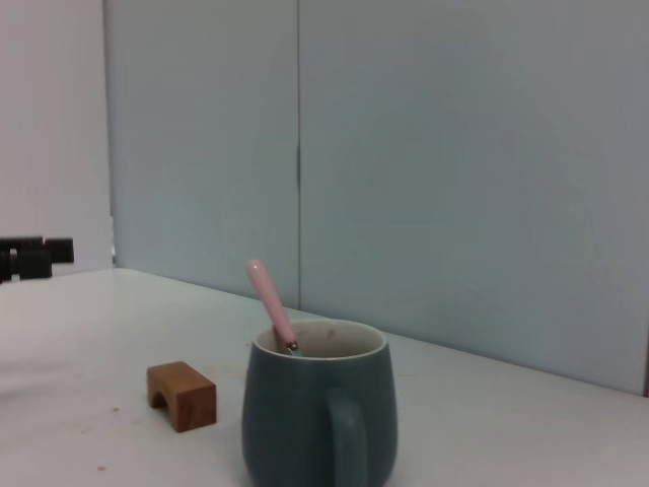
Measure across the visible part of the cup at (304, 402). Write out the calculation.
Real size ≈ 8.6 cm
Edges: (244, 402), (394, 402)
Size in the image = 394 - 244 = 150 px
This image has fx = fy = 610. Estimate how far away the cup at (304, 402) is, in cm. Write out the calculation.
Depth = focal length * real size / size in the image = 610 * 8.6 / 150 = 35.0 cm
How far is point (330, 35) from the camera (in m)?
0.658
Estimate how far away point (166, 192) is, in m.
0.882
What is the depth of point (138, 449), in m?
0.405
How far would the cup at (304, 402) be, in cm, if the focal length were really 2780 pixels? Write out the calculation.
Depth = focal length * real size / size in the image = 2780 * 8.6 / 150 = 159.4 cm
